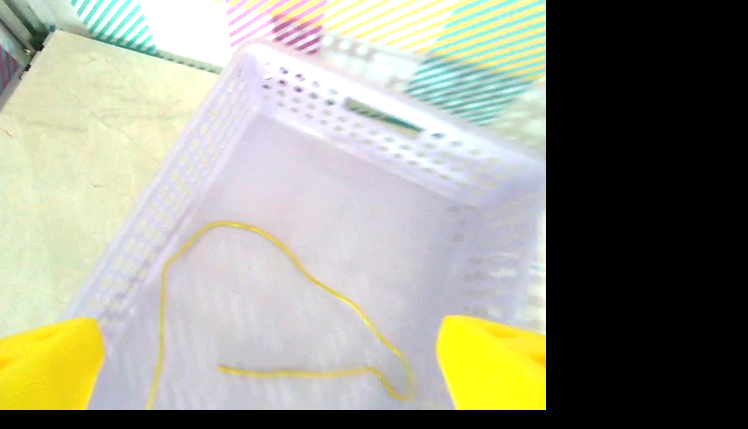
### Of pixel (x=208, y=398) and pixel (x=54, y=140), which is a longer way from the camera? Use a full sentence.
Between pixel (x=54, y=140) and pixel (x=208, y=398), the one that lies farther from the camera is pixel (x=54, y=140).

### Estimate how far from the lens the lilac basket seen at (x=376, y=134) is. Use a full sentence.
The camera depth at the lilac basket seen at (x=376, y=134) is 0.304 m.

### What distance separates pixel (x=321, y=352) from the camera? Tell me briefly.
Pixel (x=321, y=352) has a depth from the camera of 0.279 m.

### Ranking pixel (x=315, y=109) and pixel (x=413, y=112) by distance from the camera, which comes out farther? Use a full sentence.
Out of pixel (x=315, y=109) and pixel (x=413, y=112), the one further from the camera is pixel (x=315, y=109).

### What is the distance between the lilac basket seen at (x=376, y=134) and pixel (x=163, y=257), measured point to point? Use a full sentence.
The distance separating the lilac basket seen at (x=376, y=134) and pixel (x=163, y=257) is roughly 0.215 m.

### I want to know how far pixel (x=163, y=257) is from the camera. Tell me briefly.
The z-distance from the camera to pixel (x=163, y=257) is 0.296 m.

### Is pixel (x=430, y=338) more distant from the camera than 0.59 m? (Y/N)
N.

